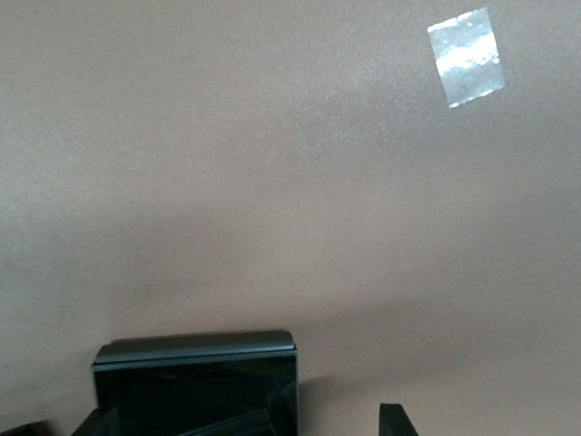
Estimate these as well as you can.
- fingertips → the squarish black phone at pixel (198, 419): 1.9 cm
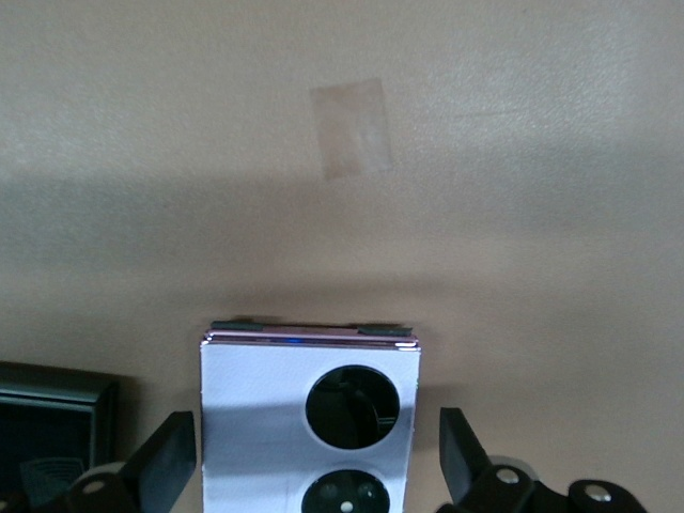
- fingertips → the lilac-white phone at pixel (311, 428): 2.5 cm
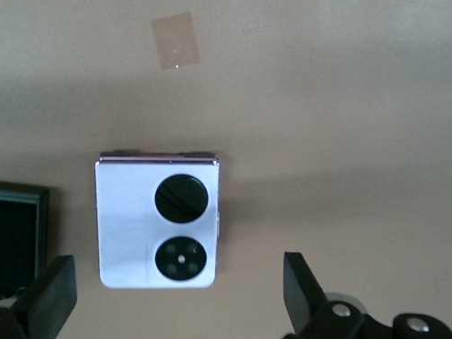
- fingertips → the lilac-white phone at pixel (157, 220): 5.4 cm
